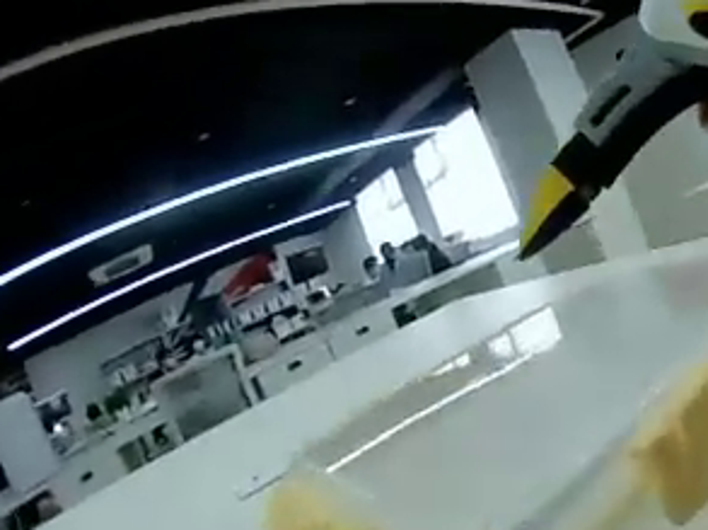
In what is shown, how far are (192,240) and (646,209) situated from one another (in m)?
5.40

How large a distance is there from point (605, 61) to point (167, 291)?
6013 mm

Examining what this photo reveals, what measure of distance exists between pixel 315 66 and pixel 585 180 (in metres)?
4.14

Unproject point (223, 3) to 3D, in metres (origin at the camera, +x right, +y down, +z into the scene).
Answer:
(-0.919, -1.563, 2.786)

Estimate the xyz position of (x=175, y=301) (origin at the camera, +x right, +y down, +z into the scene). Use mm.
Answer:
(-2452, 416, 6577)

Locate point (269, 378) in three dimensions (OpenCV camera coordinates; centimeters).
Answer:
(-43.4, 53.4, 245.1)

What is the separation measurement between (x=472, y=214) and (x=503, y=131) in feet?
4.60

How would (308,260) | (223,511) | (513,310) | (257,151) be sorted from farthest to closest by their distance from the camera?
1. (308,260)
2. (257,151)
3. (513,310)
4. (223,511)

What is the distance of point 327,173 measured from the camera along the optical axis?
6.05m

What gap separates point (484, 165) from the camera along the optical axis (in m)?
5.57

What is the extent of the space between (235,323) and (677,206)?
16.161 feet

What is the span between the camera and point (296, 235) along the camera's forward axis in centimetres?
628.6

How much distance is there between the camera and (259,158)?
206.64 inches

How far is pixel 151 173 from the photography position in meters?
4.40

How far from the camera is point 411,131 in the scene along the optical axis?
5.88 metres

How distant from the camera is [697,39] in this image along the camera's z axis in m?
0.17

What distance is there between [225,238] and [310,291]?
1465mm

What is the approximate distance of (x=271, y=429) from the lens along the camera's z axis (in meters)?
0.73

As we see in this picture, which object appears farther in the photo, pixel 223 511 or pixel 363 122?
pixel 363 122

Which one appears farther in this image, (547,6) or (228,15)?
(547,6)

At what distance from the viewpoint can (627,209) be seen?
423.9cm

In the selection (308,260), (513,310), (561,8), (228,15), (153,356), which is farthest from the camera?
(153,356)

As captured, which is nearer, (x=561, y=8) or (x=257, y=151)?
(x=561, y=8)
